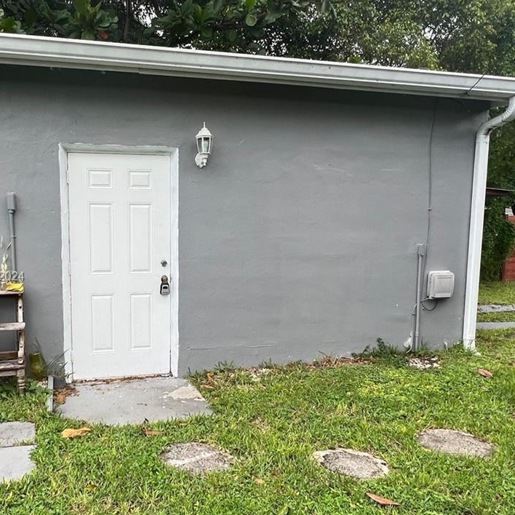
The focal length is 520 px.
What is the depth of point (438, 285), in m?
5.207
